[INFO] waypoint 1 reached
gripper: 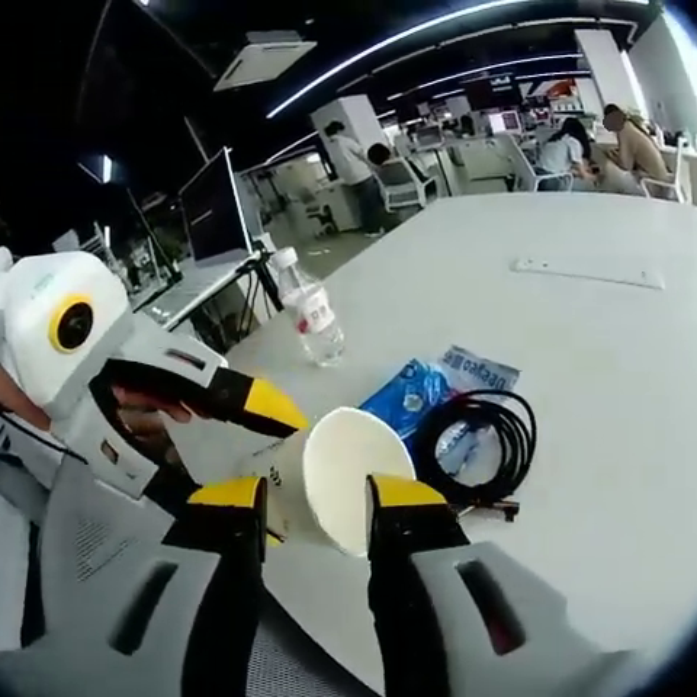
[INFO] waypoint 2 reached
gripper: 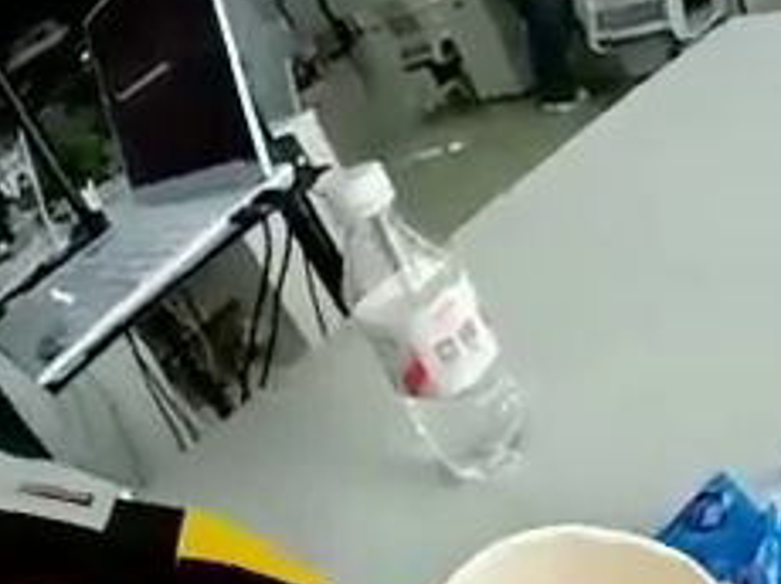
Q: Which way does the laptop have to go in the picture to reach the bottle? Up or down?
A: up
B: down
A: B: down
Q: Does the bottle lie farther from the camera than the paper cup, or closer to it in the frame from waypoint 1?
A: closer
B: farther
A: B: farther
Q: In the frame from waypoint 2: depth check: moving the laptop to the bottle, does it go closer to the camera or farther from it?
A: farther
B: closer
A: B: closer
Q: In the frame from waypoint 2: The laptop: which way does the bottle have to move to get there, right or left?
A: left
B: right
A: A: left
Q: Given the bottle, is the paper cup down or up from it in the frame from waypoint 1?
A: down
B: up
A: A: down
